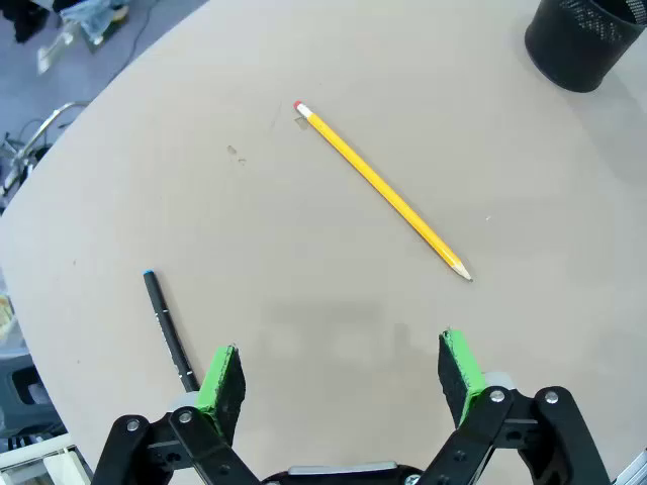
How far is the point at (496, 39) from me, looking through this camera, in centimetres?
24.8 centimetres.
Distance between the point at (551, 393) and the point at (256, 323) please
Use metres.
0.206 metres.
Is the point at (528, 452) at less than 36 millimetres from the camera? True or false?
False.
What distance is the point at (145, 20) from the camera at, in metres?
1.407 metres.
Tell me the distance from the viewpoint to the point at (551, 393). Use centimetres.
8.7 centimetres.
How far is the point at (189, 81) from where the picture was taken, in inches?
11.5 inches.
